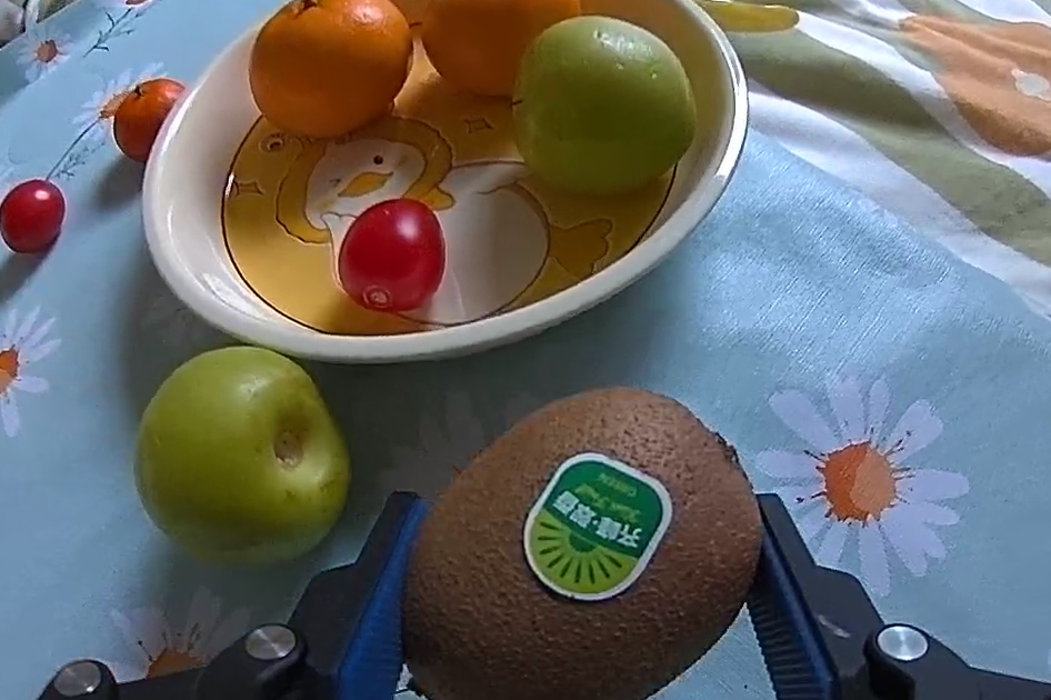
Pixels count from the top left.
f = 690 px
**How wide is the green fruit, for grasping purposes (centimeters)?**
5.2

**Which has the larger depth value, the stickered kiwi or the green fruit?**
green fruit

